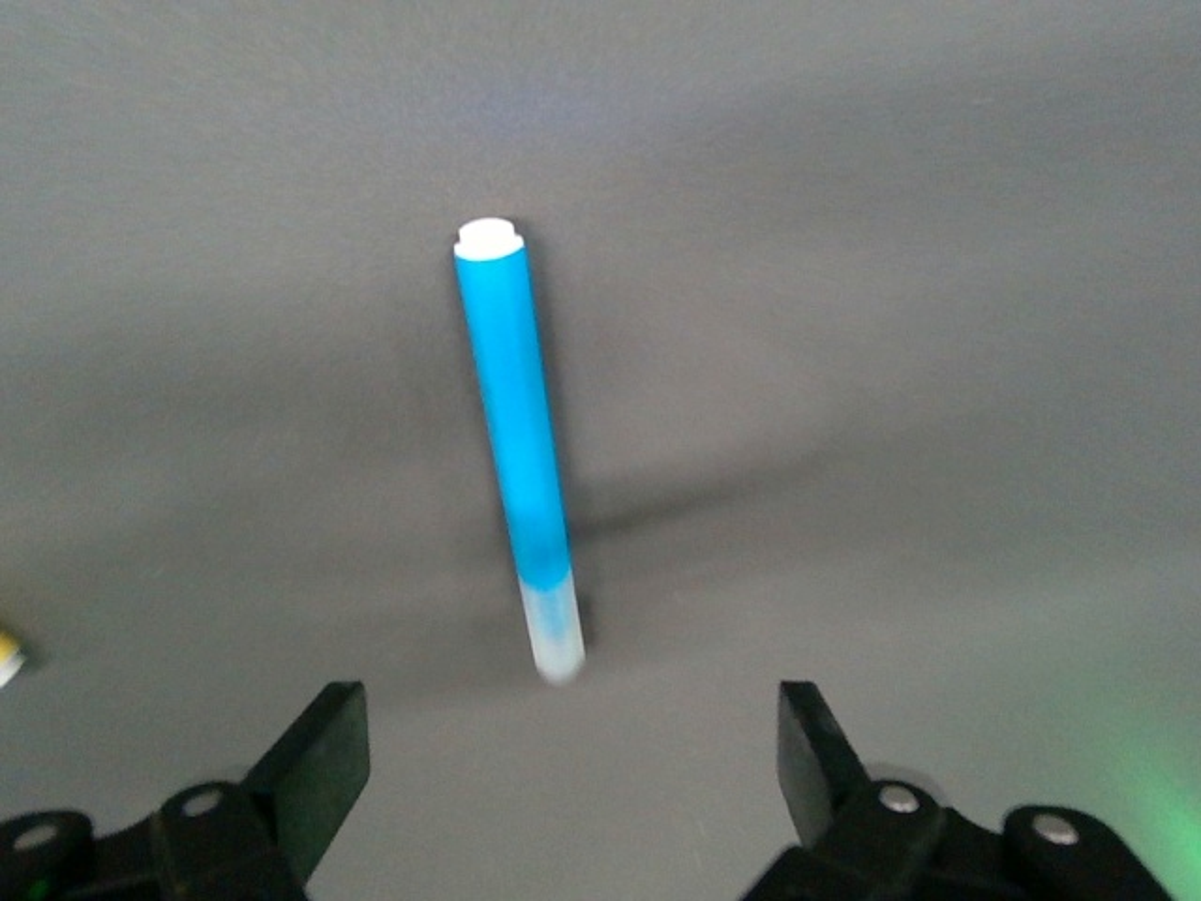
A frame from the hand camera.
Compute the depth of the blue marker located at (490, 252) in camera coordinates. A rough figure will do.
16 centimetres
